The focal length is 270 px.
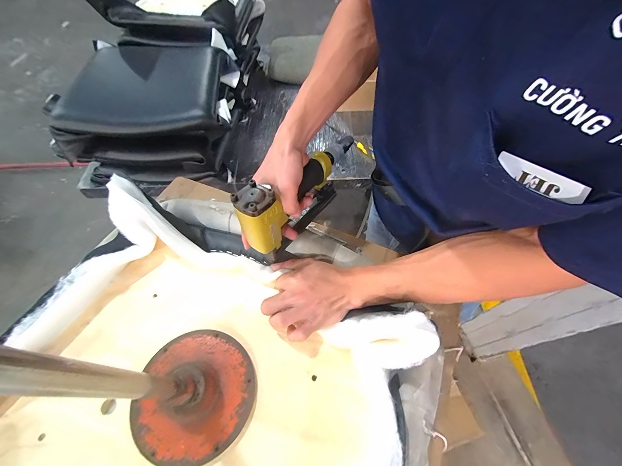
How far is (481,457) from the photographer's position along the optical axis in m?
0.929

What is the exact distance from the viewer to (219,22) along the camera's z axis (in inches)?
36.63

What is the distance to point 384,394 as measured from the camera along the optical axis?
0.304 meters

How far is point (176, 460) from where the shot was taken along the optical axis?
29.4 cm

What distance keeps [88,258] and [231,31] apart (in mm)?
960

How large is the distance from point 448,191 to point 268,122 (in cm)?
108.2

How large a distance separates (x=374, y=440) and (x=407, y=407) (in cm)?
5.6

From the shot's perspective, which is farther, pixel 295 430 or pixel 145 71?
pixel 145 71

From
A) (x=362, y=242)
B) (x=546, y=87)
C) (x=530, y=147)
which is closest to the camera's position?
(x=546, y=87)

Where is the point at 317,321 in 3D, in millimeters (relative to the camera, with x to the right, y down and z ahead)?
(9, 119, 355)

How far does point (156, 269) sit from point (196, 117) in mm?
560

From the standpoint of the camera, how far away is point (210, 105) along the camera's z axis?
0.821 metres

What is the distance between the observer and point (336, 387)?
33.2 centimetres

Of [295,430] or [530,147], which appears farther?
[295,430]

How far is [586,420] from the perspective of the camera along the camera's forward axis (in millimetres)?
1222

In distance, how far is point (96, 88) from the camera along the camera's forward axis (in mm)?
886

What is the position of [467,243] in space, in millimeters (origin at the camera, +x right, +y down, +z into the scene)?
(172, 12, 291)

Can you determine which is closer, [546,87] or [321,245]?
[546,87]

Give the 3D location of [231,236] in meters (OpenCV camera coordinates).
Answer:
(-0.141, 0.006, 0.468)

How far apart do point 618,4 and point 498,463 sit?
4.268 feet

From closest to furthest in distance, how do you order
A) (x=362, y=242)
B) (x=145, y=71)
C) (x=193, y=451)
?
1. (x=193, y=451)
2. (x=362, y=242)
3. (x=145, y=71)

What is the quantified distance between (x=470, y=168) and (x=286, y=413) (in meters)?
0.343

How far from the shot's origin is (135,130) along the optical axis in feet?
2.500
